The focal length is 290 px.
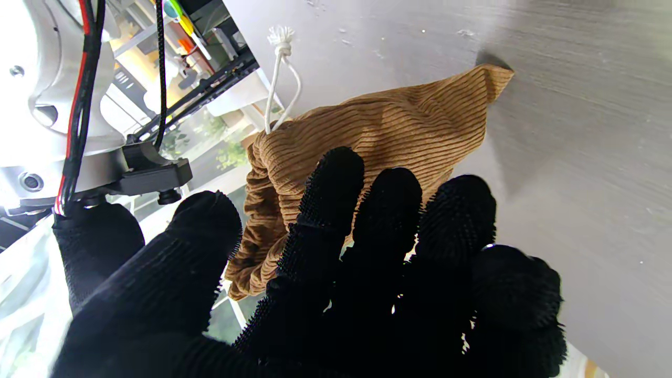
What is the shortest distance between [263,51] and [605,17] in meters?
0.746

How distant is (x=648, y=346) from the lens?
28.8 centimetres

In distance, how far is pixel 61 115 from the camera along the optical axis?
17.5 centimetres

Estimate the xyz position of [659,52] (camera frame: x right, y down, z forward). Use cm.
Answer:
(17.4, -7.8, 14.6)

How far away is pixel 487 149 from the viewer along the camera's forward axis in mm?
303

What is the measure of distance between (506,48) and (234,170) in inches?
31.72

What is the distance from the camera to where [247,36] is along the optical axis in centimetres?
80.8

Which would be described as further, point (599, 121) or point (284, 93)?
point (284, 93)

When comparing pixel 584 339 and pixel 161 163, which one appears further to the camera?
pixel 584 339

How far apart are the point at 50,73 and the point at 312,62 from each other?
45.0 centimetres

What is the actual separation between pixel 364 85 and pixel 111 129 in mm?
338

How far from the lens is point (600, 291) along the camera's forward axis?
297 millimetres

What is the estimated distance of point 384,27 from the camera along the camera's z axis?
0.314m

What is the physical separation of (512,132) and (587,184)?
72mm

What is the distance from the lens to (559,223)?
28.5 centimetres

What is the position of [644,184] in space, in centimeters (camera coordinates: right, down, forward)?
(21.9, -1.1, 19.4)

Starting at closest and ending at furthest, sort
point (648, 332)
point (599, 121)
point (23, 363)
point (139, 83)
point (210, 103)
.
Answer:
point (599, 121), point (648, 332), point (23, 363), point (210, 103), point (139, 83)

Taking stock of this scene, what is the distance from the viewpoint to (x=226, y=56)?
2.114 m

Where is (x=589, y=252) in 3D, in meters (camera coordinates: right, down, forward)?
(0.255, 0.050, 0.277)

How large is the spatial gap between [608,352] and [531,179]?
27.4cm

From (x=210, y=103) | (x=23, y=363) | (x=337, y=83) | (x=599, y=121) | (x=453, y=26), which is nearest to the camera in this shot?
(x=599, y=121)

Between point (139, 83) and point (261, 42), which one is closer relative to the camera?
point (261, 42)

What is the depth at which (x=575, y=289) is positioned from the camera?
0.330m
